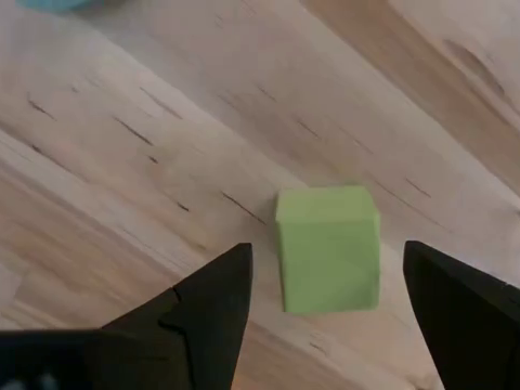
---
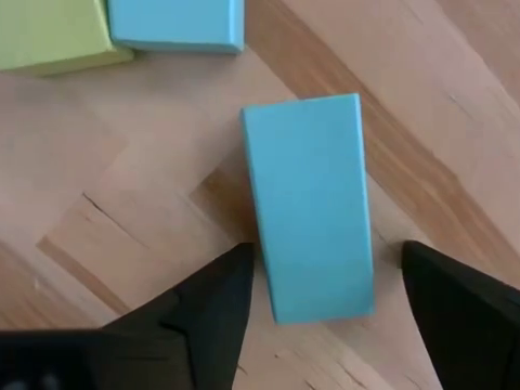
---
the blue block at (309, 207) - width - 3.0 centimeters
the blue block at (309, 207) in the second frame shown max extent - 6.0 centimeters
